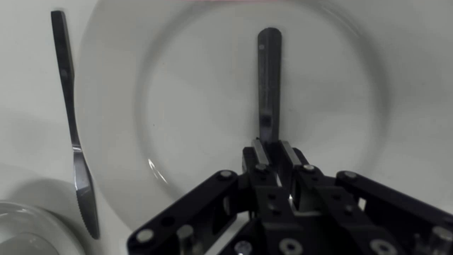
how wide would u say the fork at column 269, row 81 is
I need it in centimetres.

1.5 cm

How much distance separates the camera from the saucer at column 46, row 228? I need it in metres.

0.234 m

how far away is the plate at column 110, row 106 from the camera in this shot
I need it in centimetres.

19.3 cm

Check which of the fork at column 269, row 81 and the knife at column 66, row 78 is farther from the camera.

The knife

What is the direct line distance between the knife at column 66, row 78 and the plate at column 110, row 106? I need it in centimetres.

5.1 cm

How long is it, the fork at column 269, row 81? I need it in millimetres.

78 mm

